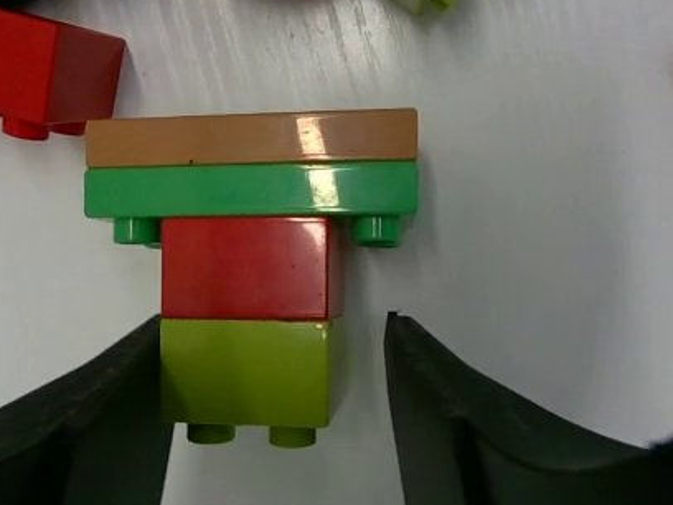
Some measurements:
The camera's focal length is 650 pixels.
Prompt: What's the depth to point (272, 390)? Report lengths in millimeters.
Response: 119mm.

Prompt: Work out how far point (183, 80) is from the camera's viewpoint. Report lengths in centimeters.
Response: 14.8cm.

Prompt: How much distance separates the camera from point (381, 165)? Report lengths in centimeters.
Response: 11.8cm.

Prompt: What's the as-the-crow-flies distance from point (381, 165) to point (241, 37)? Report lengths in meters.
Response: 0.051m.

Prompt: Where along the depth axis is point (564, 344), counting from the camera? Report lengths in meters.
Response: 0.153m.

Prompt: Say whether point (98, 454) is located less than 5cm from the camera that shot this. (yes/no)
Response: No.

